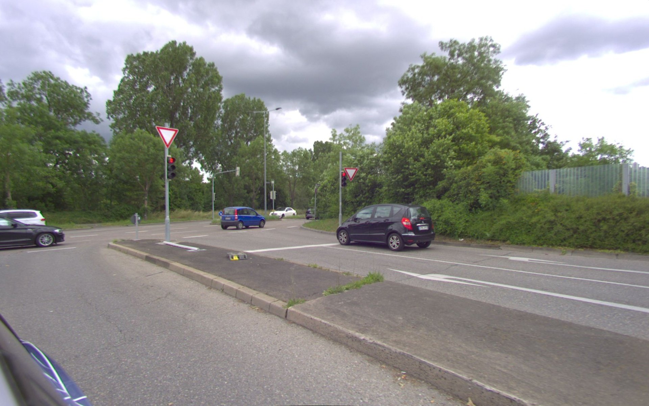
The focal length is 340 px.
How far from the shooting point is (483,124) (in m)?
15.7

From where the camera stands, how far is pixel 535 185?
14.5 metres

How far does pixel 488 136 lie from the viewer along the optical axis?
16613mm

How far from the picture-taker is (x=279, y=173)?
4960 cm

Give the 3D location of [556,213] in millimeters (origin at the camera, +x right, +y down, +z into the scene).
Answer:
(7563, 381, 10775)

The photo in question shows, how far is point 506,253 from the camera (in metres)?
10.2

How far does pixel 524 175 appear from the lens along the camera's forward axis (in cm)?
1276

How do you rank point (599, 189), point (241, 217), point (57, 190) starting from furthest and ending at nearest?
point (57, 190), point (241, 217), point (599, 189)

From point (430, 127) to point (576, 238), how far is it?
8.89m

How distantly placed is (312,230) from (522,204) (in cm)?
1163

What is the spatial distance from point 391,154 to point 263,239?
7312mm

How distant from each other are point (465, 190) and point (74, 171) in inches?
1513

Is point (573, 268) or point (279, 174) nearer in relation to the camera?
point (573, 268)

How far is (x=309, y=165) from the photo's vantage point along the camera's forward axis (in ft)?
196

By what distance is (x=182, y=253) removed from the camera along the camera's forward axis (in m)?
8.99

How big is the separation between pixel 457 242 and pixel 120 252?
11488 mm

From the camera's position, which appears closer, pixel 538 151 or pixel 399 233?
pixel 399 233

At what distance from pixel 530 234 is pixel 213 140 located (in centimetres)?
5223

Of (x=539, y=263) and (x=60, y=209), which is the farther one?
(x=60, y=209)

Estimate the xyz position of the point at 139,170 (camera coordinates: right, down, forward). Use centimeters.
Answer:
(-1929, -330, 3610)

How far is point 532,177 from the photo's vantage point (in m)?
14.4

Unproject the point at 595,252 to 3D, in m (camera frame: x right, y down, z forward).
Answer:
(7.50, 1.34, 9.18)

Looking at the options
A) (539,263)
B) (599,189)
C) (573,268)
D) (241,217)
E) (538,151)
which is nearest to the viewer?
(573,268)
